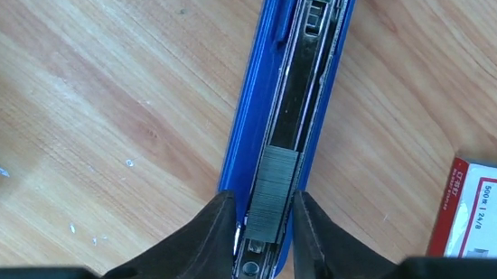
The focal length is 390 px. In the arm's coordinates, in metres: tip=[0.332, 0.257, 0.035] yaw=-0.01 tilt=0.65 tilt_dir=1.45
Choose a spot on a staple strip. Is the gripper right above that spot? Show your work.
Staple strip: at (274, 193)
Going straight down, the gripper lands at: (247, 200)
Error right in the picture: about 0.010 m
Error up in the picture: about 0.006 m
Picture right, in the arm's axes = (cos(yaw), sin(yaw)) = (cos(-0.01), sin(-0.01)) = (1.000, -0.010)
Picture up, in the arm's axes = (-sin(yaw), cos(yaw)) = (0.010, 1.000)
Move = error right * picture right + error up * picture up = 0.010 * (1.000, -0.010) + 0.006 * (0.010, 1.000) = (0.010, 0.006) m
Goal = tip + move = (0.332, 0.257) + (0.010, 0.006) = (0.342, 0.263) m
Length of the move = sqrt(0.010^2 + 0.006^2) = 0.012 m
Lined up (within 0.02 m)? 0.012 < 0.02, so yes
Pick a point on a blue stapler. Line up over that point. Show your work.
Blue stapler: at (295, 75)
Going straight down, the gripper lands at: (247, 200)
Error right in the picture: about 0.017 m
Error up in the picture: about 0.047 m
Picture right, in the arm's axes = (cos(yaw), sin(yaw)) = (cos(-0.01), sin(-0.01)) = (1.000, -0.010)
Picture up, in the arm's axes = (-sin(yaw), cos(yaw)) = (0.010, 1.000)
Move = error right * picture right + error up * picture up = 0.017 * (1.000, -0.010) + 0.047 * (0.010, 1.000) = (0.017, 0.047) m
Goal = tip + move = (0.332, 0.257) + (0.017, 0.047) = (0.349, 0.304) m
Length of the move = sqrt(0.017^2 + 0.047^2) = 0.050 m
Lined up before moving (within 0.02 m)? 0.050 >= 0.02, so no
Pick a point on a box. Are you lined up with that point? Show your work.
Box: at (491, 210)
Going straight down, the gripper lands at: (247, 200)
Error right in the picture: about 0.104 m
Error up in the picture: about -0.011 m
Picture right, in the arm's axes = (cos(yaw), sin(yaw)) = (cos(-0.01), sin(-0.01)) = (1.000, -0.010)
Picture up, in the arm's axes = (-sin(yaw), cos(yaw)) = (0.010, 1.000)
Move = error right * picture right + error up * picture up = 0.104 * (1.000, -0.010) + (-0.011) * (0.010, 1.000) = (0.104, -0.012) m
Goal = tip + move = (0.332, 0.257) + (0.104, -0.012) = (0.436, 0.245) m
Length of the move = sqrt(0.104^2 + (-0.012)^2) = 0.105 m
Lined up (within 0.02 m)? 0.105 >= 0.02, so no
